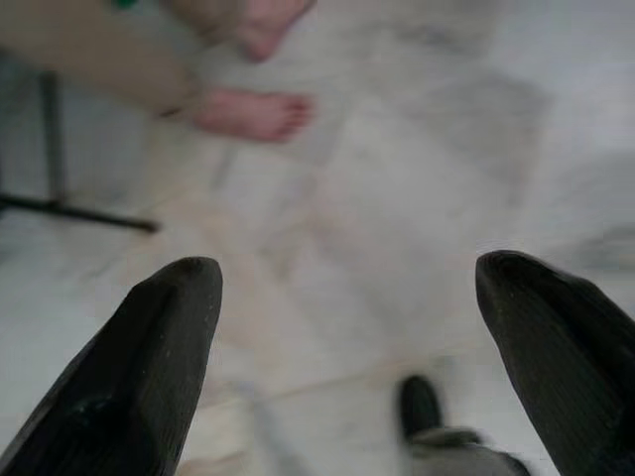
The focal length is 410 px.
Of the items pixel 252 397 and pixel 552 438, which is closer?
pixel 552 438

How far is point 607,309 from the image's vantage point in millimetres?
67

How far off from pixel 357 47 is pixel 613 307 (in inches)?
31.76

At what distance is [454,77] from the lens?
0.750m

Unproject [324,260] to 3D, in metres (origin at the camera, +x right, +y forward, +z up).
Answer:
(0.008, 0.709, -0.045)

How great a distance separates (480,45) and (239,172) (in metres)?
0.515

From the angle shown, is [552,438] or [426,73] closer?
[552,438]

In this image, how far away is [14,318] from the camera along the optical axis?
78.8cm

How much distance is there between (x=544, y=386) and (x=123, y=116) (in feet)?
3.009

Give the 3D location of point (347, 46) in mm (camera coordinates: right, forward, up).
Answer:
(53, 784, 368)

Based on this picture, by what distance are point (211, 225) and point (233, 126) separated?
192 mm

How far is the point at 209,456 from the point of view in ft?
2.078

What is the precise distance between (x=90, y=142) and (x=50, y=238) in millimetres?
211

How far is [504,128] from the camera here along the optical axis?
0.725 meters

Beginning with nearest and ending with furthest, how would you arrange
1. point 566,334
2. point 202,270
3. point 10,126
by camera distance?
point 566,334
point 202,270
point 10,126

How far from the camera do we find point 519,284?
8.1cm

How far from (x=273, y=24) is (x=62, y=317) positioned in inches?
27.40

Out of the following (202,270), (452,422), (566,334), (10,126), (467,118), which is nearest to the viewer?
(566,334)

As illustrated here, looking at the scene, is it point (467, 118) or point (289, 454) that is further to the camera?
point (467, 118)

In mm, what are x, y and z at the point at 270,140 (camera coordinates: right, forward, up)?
(-96, 771, 181)

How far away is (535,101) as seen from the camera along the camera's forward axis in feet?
2.391

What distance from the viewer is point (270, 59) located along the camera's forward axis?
2.633 feet

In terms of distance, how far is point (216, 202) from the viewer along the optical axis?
769 mm
